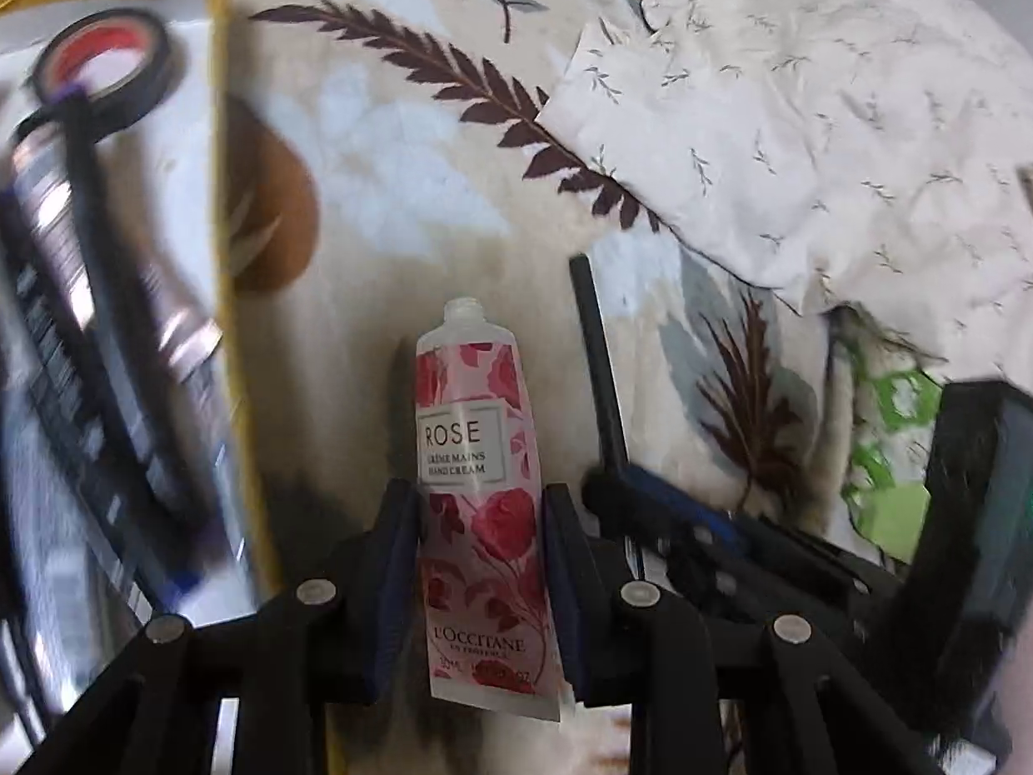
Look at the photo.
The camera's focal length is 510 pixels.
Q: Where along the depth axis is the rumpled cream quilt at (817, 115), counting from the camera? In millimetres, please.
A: 216 mm.
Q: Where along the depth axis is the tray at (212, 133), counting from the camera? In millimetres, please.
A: 118 mm.
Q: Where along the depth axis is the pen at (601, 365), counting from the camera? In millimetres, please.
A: 198 mm.
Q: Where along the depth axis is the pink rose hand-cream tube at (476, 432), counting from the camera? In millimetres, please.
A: 112 mm.
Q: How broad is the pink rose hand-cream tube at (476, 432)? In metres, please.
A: 0.027 m.
